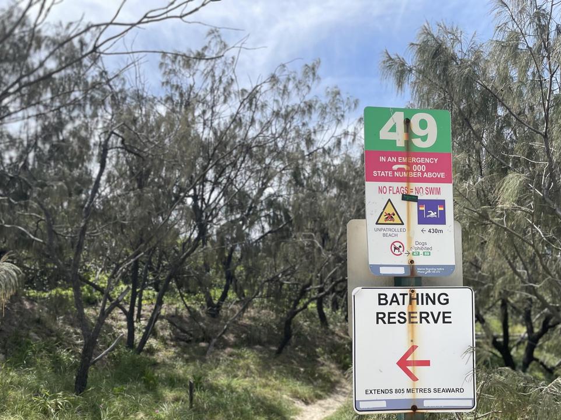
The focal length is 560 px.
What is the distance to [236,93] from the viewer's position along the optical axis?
1140cm

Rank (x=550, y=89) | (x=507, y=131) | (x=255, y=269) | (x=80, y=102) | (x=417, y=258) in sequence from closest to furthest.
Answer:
1. (x=417, y=258)
2. (x=550, y=89)
3. (x=507, y=131)
4. (x=80, y=102)
5. (x=255, y=269)

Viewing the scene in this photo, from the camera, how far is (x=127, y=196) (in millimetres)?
9547

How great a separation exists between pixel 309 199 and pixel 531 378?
28.2 ft

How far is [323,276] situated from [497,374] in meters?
9.96

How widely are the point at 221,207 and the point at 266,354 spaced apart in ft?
13.0

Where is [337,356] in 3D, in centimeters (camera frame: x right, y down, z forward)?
(144, 373, 1422)

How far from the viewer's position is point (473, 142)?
6.57 metres

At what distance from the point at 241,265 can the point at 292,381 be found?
9.82ft

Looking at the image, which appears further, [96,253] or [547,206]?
[96,253]

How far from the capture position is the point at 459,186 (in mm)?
6612

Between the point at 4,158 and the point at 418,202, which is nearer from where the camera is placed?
the point at 418,202

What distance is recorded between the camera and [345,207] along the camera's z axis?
12.5m

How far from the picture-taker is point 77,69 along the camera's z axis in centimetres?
800

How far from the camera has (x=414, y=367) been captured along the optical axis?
2.56 m

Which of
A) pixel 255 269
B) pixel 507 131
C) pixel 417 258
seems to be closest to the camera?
pixel 417 258

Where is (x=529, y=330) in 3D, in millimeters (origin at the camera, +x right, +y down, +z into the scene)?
(6121, 2968, 13956)

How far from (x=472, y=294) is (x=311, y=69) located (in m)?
9.82

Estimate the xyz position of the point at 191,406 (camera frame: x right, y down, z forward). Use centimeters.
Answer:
(-135, 300, 847)

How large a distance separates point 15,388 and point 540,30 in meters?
7.69

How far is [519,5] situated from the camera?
5.87 metres

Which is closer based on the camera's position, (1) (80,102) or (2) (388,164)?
(2) (388,164)

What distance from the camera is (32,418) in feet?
21.6
